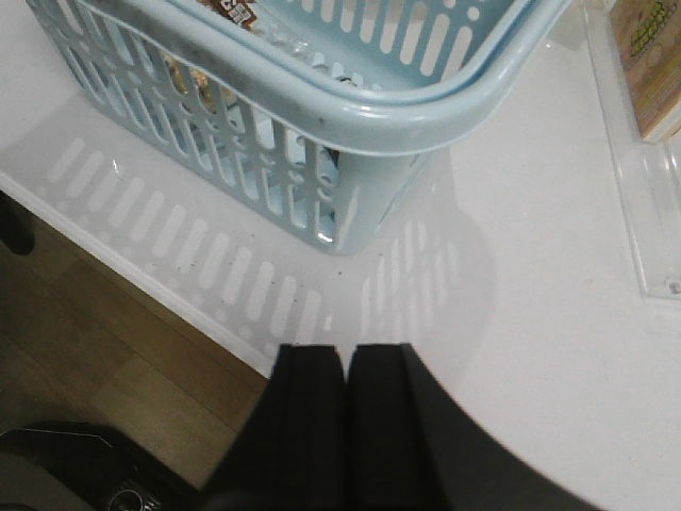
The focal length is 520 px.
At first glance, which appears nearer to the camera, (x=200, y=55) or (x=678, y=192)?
(x=200, y=55)

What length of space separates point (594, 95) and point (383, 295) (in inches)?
10.83

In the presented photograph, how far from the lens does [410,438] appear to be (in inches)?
3.33

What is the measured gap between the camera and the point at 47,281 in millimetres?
1176

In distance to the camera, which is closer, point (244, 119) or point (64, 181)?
point (244, 119)

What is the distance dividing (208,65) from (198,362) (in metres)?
1.005

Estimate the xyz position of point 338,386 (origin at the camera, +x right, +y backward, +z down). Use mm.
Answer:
(0, -98, 27)

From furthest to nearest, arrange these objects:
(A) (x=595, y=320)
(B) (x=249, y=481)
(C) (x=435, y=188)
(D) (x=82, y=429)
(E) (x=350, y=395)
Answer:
(D) (x=82, y=429), (C) (x=435, y=188), (A) (x=595, y=320), (E) (x=350, y=395), (B) (x=249, y=481)

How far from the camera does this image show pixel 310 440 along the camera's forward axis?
82mm

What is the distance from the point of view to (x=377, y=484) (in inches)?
2.91

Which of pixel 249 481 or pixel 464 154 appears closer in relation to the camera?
pixel 249 481

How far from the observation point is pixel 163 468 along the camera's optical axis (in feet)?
3.338

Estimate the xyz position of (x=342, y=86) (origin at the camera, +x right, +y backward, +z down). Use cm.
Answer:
(0.2, -19.1, -5.7)

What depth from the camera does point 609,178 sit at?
0.422 meters

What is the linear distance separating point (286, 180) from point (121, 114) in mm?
155

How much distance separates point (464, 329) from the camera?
13.88 inches

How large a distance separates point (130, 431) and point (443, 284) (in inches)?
35.64

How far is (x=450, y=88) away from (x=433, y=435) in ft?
0.484

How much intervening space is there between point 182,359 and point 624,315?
943mm

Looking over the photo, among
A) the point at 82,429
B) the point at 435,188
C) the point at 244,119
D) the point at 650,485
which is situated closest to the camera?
the point at 244,119

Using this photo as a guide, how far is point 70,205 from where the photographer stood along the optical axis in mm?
368

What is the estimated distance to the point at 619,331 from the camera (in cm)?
36.1

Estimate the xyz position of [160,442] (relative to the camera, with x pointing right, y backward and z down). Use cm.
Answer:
(-35.0, -104.4, 39.3)
